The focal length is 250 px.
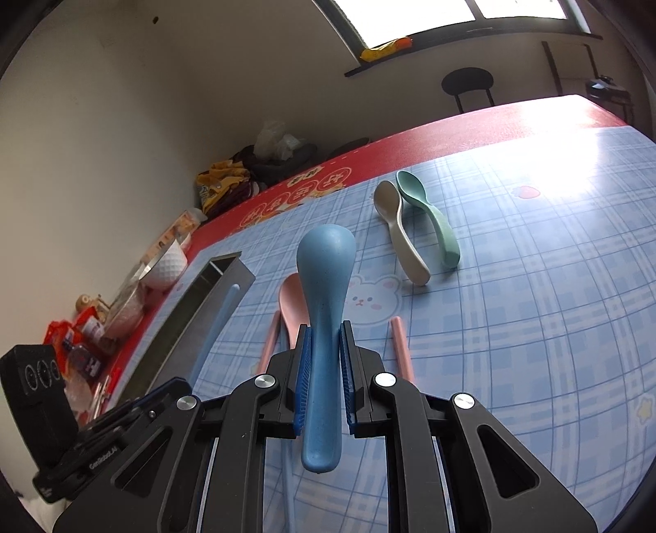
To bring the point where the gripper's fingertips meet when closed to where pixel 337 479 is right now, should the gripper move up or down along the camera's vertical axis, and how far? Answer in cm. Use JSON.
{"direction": "down", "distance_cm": 7.9}

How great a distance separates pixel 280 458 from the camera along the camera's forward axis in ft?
0.431

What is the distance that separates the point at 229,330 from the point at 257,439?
23.2 cm

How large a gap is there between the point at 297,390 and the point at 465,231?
18.5 centimetres

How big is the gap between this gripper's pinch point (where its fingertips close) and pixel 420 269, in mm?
89

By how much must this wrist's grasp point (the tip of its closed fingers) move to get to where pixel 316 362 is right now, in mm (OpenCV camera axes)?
(-4, 3, -23)

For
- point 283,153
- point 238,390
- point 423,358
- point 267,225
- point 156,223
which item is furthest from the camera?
point 283,153

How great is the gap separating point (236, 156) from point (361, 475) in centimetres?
130.5

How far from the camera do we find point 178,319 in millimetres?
311

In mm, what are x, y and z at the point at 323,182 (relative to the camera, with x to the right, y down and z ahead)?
(-1, -172, 464)

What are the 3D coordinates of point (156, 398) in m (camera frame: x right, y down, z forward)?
(-0.122, 0.092, 0.139)

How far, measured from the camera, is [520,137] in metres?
0.232

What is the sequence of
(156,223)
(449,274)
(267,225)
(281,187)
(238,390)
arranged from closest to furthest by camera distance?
(238,390) < (449,274) < (267,225) < (281,187) < (156,223)

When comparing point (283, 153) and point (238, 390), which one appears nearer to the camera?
point (238, 390)

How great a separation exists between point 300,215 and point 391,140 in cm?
25.4

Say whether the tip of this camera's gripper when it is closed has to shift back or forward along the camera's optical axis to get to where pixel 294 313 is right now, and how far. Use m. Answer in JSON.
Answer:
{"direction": "forward", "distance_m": 0.084}

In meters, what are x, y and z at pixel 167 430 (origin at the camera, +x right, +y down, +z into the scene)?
(-0.045, 0.045, 0.052)

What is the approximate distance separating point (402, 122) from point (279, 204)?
0.887 meters

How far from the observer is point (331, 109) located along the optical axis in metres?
1.056

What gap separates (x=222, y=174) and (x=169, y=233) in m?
0.393

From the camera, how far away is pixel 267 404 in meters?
0.071

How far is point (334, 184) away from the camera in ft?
1.381

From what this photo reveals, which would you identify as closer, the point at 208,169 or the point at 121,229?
the point at 121,229

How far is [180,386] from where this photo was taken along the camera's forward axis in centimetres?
15.5

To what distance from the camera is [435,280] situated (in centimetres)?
17.3

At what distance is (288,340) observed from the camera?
20.2 cm

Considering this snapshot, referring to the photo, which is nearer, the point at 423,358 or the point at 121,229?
the point at 423,358
